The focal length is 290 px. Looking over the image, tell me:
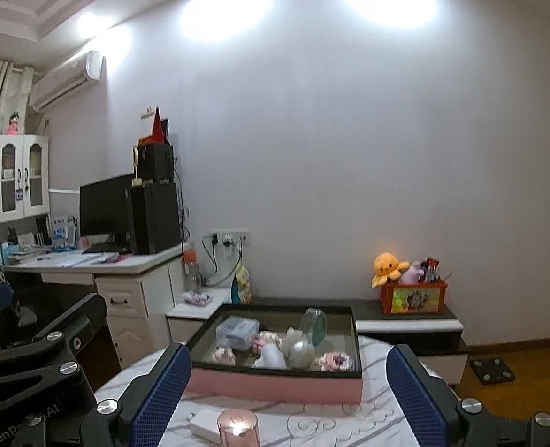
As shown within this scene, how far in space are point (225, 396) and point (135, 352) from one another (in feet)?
3.691

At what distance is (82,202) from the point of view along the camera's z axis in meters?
1.615

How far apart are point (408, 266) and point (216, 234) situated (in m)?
1.036

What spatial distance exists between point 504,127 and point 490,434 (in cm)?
184.9

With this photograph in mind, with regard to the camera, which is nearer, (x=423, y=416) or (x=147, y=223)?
(x=423, y=416)

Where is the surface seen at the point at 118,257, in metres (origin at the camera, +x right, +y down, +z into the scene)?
(-0.819, 0.147, 1.350)

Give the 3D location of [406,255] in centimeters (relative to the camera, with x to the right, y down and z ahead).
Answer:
(69.5, 15.2, 142.1)

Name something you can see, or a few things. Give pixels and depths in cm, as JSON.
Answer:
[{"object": "white rounded bottle", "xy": [300, 350], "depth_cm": 41.2}, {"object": "orange plush octopus", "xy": [389, 268], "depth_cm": 129.5}, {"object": "pale blue box", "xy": [238, 332], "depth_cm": 44.1}, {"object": "red box", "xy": [415, 298], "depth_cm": 123.7}]

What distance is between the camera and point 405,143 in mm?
1370

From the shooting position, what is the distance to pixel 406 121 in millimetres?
1358

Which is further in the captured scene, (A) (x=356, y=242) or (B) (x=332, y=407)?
(A) (x=356, y=242)

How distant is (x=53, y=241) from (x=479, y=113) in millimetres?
3063

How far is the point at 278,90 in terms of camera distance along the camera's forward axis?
147.5cm

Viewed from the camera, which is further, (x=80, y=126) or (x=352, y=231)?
(x=80, y=126)

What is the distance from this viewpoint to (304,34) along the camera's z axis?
4.647 feet

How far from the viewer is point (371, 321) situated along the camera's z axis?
120.1 centimetres

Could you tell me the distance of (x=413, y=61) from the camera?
1314 millimetres

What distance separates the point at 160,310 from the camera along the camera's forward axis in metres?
1.278
